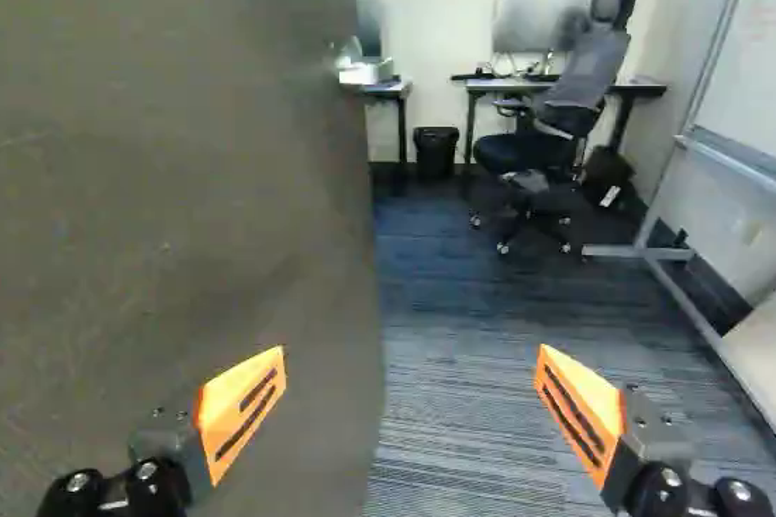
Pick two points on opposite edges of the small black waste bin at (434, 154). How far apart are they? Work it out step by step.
True size ≈ 30.5 cm
Edge pixels: (417, 154), (454, 154)
Apparent size = 454 − 417 = 37 px
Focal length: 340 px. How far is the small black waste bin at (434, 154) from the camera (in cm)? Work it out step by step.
Depth = focal length × true size / apparent size = 340 × 30.5 / 37 = 280.3 cm
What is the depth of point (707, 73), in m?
1.275
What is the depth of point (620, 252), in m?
1.780
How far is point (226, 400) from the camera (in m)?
0.133
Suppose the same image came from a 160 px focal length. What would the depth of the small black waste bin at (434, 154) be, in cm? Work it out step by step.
Depth = focal length × true size / apparent size = 160 × 30.5 / 37 = 131.9 cm
